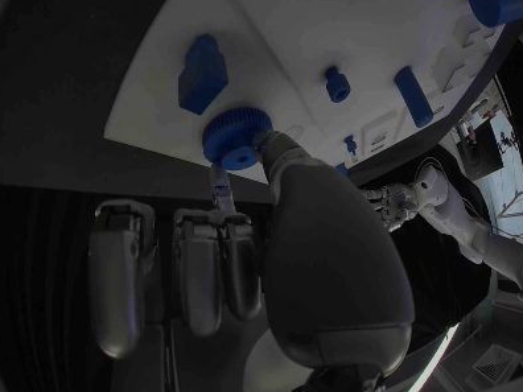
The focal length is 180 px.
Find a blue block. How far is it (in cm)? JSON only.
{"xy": [202, 79], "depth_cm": 6.3}
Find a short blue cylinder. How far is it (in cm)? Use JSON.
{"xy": [404, 79], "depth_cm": 9.8}
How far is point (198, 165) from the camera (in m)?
0.183
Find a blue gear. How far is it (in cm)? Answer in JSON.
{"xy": [229, 136], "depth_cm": 12.2}
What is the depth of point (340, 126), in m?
0.187
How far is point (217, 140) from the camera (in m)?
0.122
